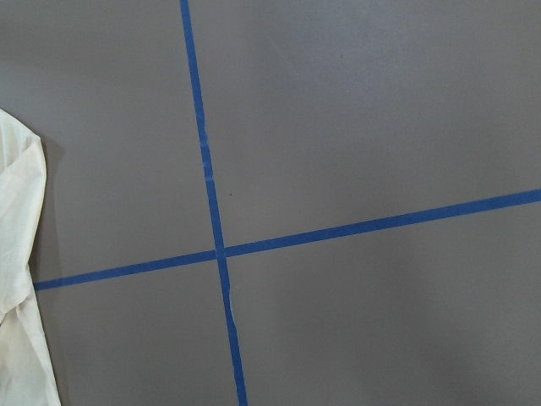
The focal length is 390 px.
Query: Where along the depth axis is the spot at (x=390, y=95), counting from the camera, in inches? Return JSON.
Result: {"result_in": 14.4}
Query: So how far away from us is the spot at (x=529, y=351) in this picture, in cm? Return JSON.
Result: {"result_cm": 31.8}
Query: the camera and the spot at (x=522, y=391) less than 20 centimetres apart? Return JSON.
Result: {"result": false}
